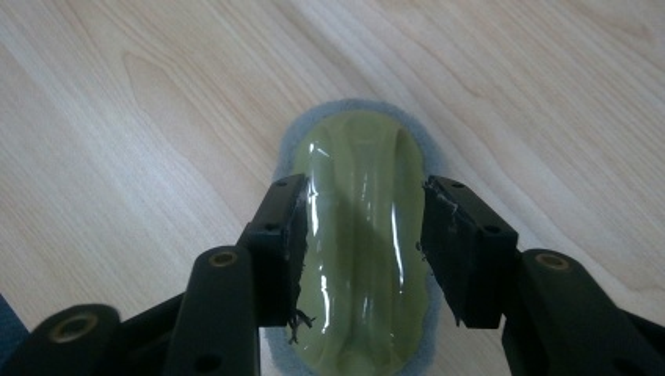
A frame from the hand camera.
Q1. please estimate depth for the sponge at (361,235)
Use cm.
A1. 13.5 centimeters.

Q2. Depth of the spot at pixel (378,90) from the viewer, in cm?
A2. 18.5 centimeters.

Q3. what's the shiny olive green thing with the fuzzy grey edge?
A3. it looks like a scrubbing sponge with a plastic handle.

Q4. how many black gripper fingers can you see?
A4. two

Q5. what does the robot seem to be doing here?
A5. grasping a scrubber

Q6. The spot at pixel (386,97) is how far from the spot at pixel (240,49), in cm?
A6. 8.4 centimeters.

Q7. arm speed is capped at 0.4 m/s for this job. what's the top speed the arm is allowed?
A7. 0.4 m/s

